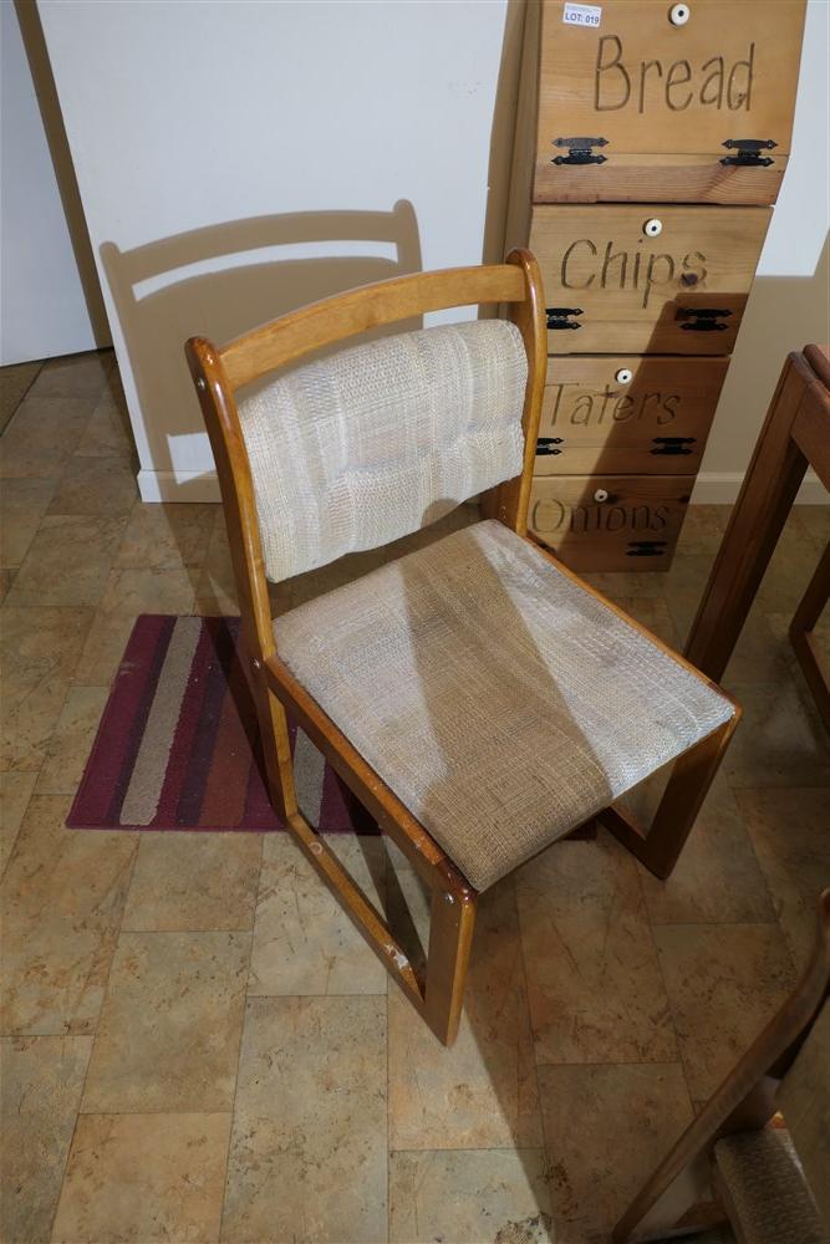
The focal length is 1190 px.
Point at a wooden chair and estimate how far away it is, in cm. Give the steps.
Location: (436, 606)
Opposite edges: (330, 301), (454, 1035)
Size in the image = √((454 - 330)² + (1035 - 301)²) = 744 px
True size ≈ 87.5 cm
Depth = focal length · true size / size in the image = 1190 · 87.5 / 744 = 140.0 cm
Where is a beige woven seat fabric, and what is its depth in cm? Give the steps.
Location: (494, 693)
Opposite edges: (278, 618), (673, 756)
Size in the image = √((673 - 278)² + (756 - 618)²) = 418 px
True size ≈ 49.7 cm
Depth = focal length · true size / size in the image = 1190 · 49.7 / 418 = 141.5 cm
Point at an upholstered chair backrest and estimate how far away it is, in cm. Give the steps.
Location: (382, 439)
Opposite edges: (258, 509), (526, 360)
Size in the image = √((526 - 258)² + (509 - 360)²) = 307 px
True size ≈ 35.8 cm
Depth = focal length · true size / size in the image = 1190 · 35.8 / 307 = 138.8 cm
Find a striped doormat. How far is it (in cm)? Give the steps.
Location: (195, 742)
Opposite edges: (111, 692), (375, 831)
Size in the image = √((375 - 111)² + (831 - 692)²) = 298 px
True size ≈ 46.7 cm
Depth = focal length · true size / size in the image = 1190 · 46.7 / 298 = 186.5 cm
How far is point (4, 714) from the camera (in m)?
1.91
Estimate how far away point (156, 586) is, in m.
2.17
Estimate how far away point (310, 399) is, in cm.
130.6
